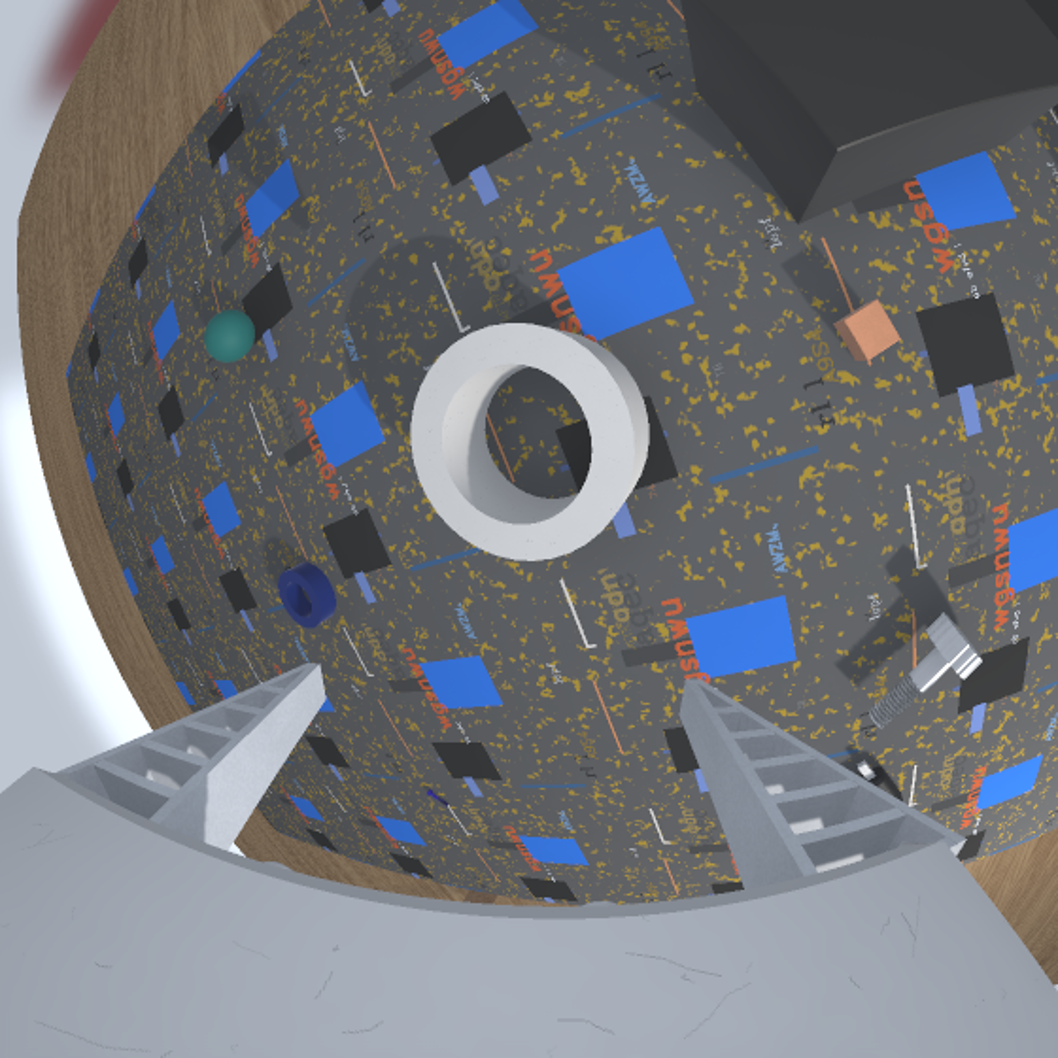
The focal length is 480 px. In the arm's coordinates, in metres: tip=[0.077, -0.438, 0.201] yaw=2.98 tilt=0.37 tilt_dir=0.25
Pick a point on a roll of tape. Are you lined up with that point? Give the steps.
Roll of tape: at (471, 465)
Spot straight below the gripper: (621, 517)
Offset right in the image: about -0.078 m
Offset up in the image: about 0.026 m
Image right, in the arm's axes = (cos(yaw), sin(yaw)) = (cos(2.98), sin(2.98)) = (-0.987, 0.161)
Image up, in the arm's axes = (-sin(yaw), cos(yaw)) = (-0.161, -0.987)
Move = offset right * image right + offset up * image up = -0.078 * (-0.987, 0.161) + 0.026 * (-0.161, -0.987) = (0.073, -0.038) m
Goal = tip + move = (0.077, -0.438) + (0.073, -0.038) = (0.150, -0.476) m
Length of the move = sqrt(0.073^2 + (-0.038)^2) = 0.082 m
Lined up (within 0.02 m)? 0.082 >= 0.02, so no
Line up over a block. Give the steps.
Block: at (868, 331)
Spot straight below the gripper: (621, 517)
Offset right in the image: about 0.115 m
Offset up in the image: about 0.112 m
Image right, in the arm's axes = (cos(yaw), sin(yaw)) = (cos(2.98), sin(2.98)) = (-0.987, 0.161)
Image up, in the arm's axes = (-sin(yaw), cos(yaw)) = (-0.161, -0.987)
Move = offset right * image right + offset up * image up = 0.115 * (-0.987, 0.161) + 0.112 * (-0.161, -0.987) = (-0.132, -0.092) m
Goal = tip + move = (0.077, -0.438) + (-0.132, -0.092) = (-0.055, -0.530) m
Length of the move = sqrt((-0.132)^2 + (-0.092)^2) = 0.161 m
Already lined up (within 0.02 m)? 0.161 >= 0.02, so no
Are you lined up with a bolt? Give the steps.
Bolt: at (930, 669)
Spot straight below the gripper: (621, 517)
Offset right in the image: about 0.194 m
Offset up in the image: about -0.052 m
Image right, in the arm's axes = (cos(yaw), sin(yaw)) = (cos(2.98), sin(2.98)) = (-0.987, 0.161)
Image up, in the arm's axes = (-sin(yaw), cos(yaw)) = (-0.161, -0.987)
Move = offset right * image right + offset up * image up = 0.194 * (-0.987, 0.161) + (-0.052) * (-0.161, -0.987) = (-0.183, 0.083) m
Goal = tip + move = (0.077, -0.438) + (-0.183, 0.083) = (-0.106, -0.355) m
Length of the move = sqrt((-0.183)^2 + 0.083^2) = 0.201 m
Lined up (within 0.02 m)? 0.201 >= 0.02, so no
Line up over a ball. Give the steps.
Ball: at (229, 335)
Spot straight below the gripper: (621, 517)
Offset right in the image: about -0.283 m
Offset up in the image: about 0.115 m
Image right, in the arm's axes = (cos(yaw), sin(yaw)) = (cos(2.98), sin(2.98)) = (-0.987, 0.161)
Image up, in the arm's axes = (-sin(yaw), cos(yaw)) = (-0.161, -0.987)
Move = offset right * image right + offset up * image up = -0.283 * (-0.987, 0.161) + 0.115 * (-0.161, -0.987) = (0.261, -0.159) m
Goal = tip + move = (0.077, -0.438) + (0.261, -0.159) = (0.338, -0.597) m
Length of the move = sqrt(0.261^2 + (-0.159)^2) = 0.306 m
Already lined up (within 0.02 m)? 0.306 >= 0.02, so no
